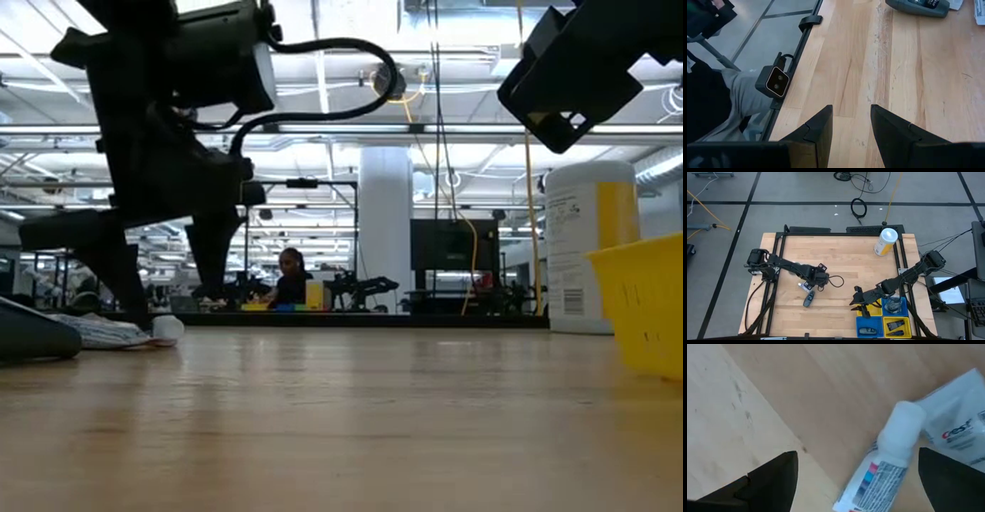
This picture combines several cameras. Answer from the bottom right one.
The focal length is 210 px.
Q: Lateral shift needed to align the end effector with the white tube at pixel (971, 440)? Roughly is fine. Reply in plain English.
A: Probably 51 mm to the right.
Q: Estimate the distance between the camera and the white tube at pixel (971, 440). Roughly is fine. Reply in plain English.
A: 95 mm or so.
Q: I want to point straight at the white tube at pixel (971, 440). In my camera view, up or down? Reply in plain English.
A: Up, as the camera sees it.
